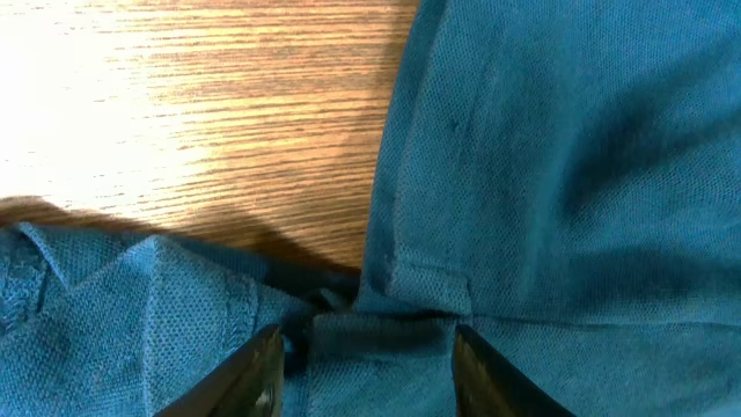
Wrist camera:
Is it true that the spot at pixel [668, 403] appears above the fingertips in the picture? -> No.
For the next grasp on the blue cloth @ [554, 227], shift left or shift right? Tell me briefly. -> Looks like right.
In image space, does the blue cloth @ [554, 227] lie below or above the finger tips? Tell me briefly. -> In the frame, the blue cloth @ [554, 227] is above the finger tips.
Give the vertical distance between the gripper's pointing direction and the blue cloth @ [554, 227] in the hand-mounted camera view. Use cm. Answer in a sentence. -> Go 1.2 cm up.
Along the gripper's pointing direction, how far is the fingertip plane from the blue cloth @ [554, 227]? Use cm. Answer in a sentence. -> It's 3.9 cm.
